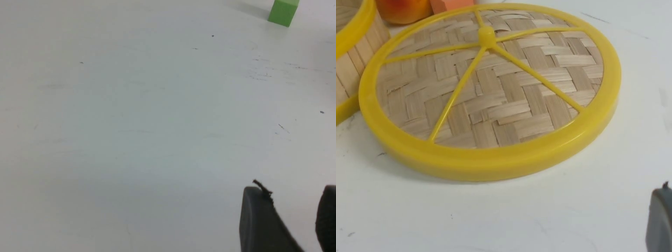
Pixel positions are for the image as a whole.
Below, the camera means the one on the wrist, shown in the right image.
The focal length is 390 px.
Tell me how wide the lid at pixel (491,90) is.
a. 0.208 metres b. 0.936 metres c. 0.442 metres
a
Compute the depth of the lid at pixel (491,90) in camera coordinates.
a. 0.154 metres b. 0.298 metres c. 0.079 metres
b
